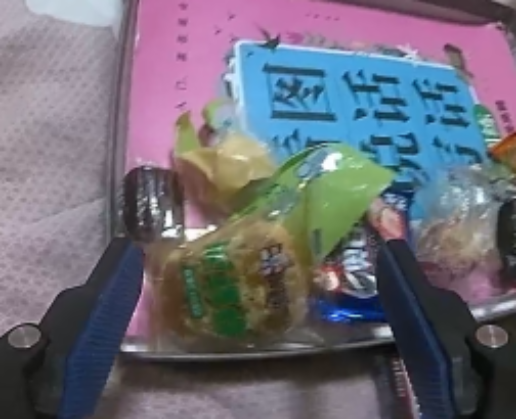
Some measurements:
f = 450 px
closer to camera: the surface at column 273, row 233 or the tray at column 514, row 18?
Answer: the surface at column 273, row 233
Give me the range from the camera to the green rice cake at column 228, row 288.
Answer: around 153 mm
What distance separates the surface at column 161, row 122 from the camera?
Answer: around 214 mm
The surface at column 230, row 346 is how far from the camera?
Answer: around 159 mm
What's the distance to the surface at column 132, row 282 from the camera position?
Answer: around 113 mm
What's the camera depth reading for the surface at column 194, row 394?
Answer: around 165 mm
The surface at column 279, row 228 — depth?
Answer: around 161 mm
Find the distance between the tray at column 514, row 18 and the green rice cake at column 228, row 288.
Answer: around 323 mm
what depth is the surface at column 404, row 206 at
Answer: around 201 mm
